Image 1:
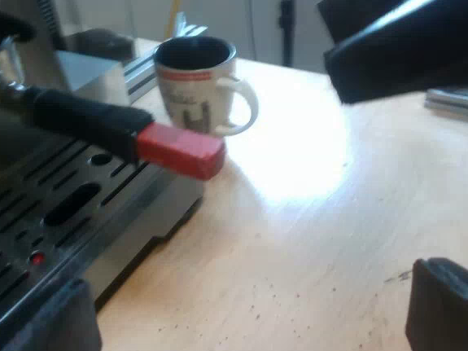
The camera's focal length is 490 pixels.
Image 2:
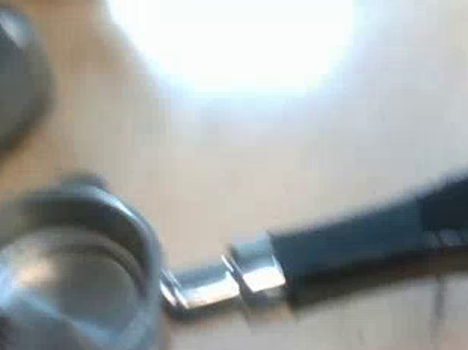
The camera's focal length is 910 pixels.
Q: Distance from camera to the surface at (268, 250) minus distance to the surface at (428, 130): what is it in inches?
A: roughly -8 inches
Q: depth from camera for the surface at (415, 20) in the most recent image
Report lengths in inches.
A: roughly 20 inches
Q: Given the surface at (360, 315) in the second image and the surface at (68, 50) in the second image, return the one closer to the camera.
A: the surface at (360, 315) in the second image
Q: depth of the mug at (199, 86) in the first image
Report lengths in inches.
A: roughly 18 inches
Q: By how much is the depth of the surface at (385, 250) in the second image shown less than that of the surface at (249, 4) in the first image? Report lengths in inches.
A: 34 inches
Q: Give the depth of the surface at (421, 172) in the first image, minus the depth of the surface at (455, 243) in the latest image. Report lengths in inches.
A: 9 inches
